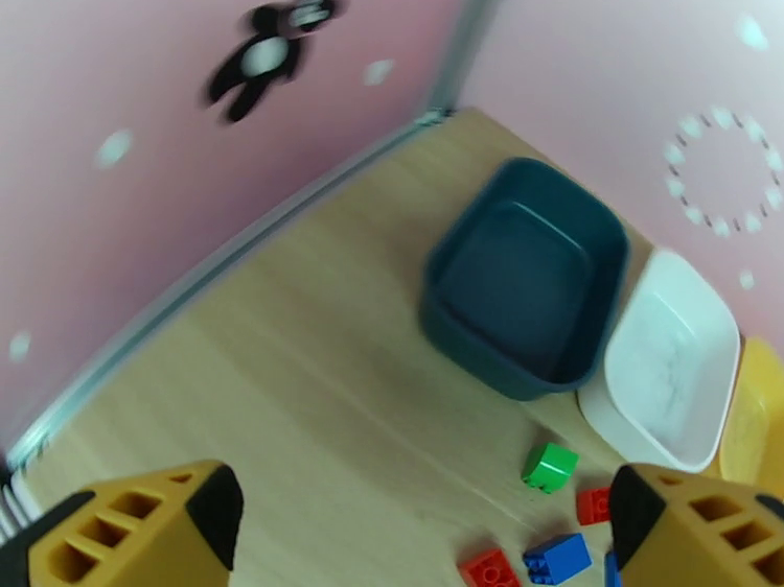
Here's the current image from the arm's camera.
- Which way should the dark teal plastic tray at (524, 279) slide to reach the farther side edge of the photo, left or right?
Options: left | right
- left
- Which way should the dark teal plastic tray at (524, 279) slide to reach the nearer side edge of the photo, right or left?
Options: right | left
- right
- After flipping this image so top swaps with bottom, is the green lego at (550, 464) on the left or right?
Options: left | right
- right
